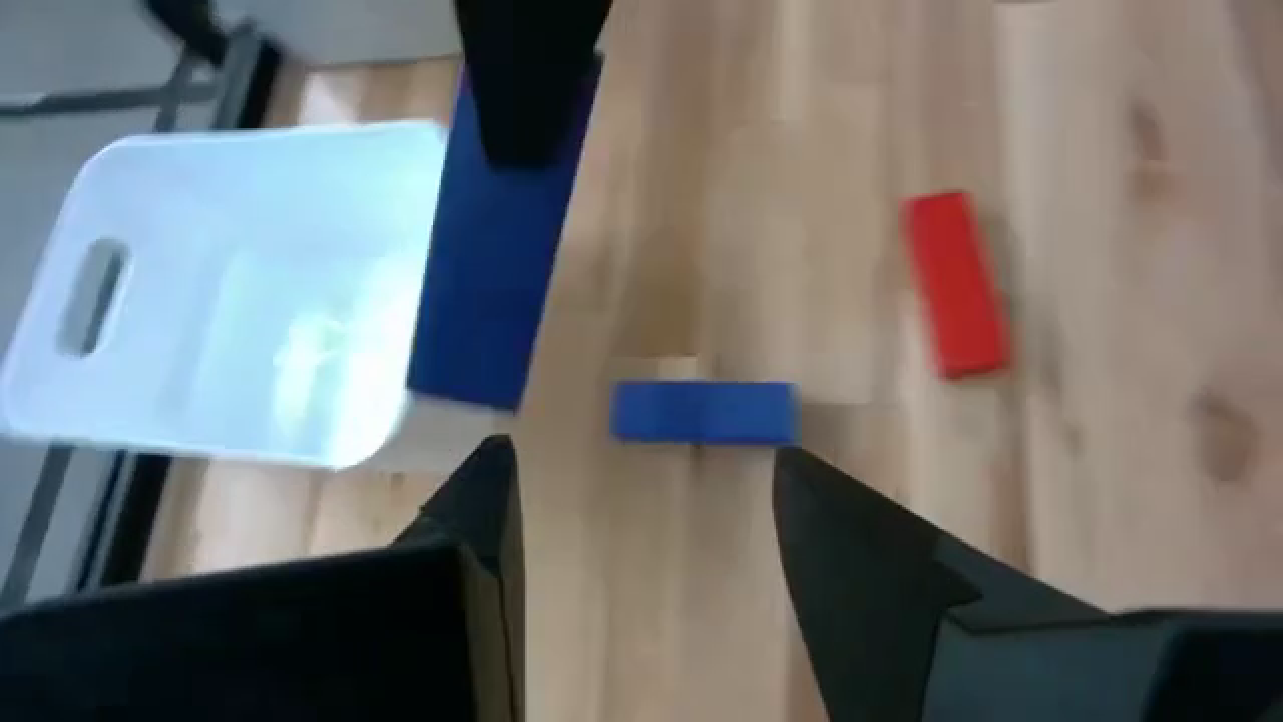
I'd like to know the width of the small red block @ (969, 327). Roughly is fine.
1 in.
